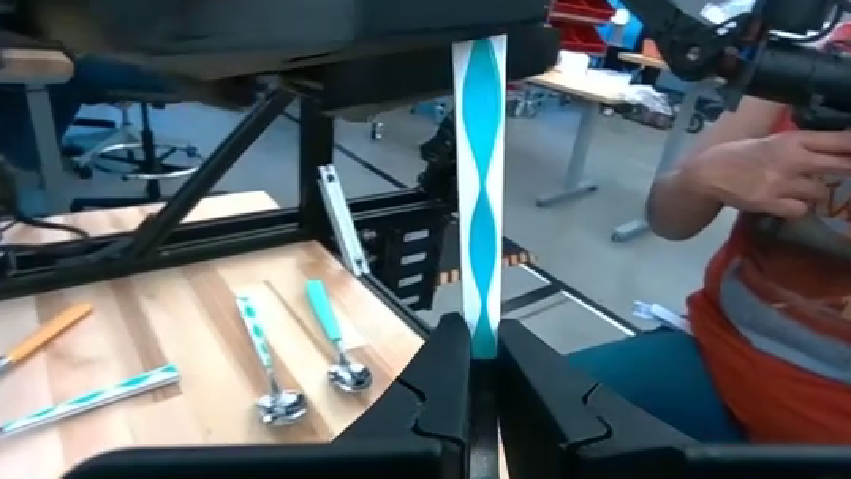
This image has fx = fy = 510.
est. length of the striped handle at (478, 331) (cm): 5.9
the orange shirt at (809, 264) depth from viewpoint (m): 0.575
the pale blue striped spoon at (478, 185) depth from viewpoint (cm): 9.7
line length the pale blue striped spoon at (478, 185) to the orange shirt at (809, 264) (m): 0.634
